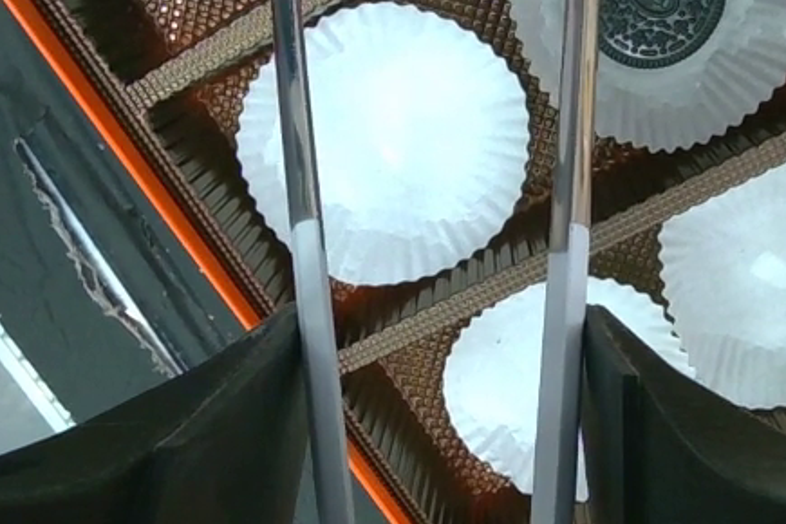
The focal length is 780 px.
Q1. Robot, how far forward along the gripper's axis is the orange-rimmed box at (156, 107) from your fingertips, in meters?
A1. 0.093 meters.

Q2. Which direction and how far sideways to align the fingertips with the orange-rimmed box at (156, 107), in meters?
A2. 0.091 meters to the left.

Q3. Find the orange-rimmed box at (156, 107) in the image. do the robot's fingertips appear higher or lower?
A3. Lower.

